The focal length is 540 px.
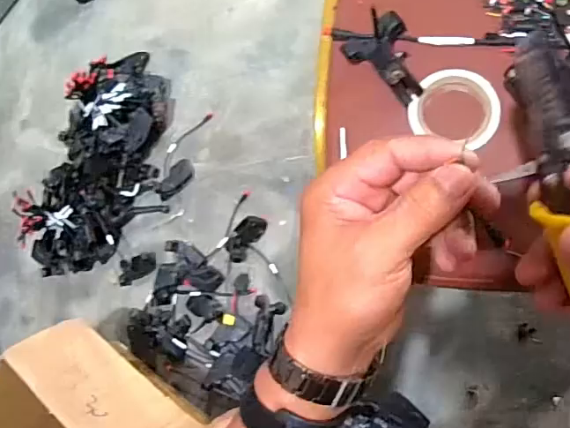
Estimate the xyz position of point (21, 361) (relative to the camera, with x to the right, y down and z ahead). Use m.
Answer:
(-0.387, 0.197, 0.689)

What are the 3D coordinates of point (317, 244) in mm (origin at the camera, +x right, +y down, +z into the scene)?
(16, 15, 266)

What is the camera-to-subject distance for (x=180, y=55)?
1012 mm

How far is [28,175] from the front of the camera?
3.676ft

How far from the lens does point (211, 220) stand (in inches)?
36.51

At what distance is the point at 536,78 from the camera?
13.89 inches

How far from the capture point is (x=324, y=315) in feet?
0.865

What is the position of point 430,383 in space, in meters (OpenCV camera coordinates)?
(0.216, 0.260, 0.778)

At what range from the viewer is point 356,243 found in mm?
248

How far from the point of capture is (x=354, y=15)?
41.2cm

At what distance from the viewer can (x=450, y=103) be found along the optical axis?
1.221 feet

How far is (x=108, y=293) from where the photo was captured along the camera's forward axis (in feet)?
3.200
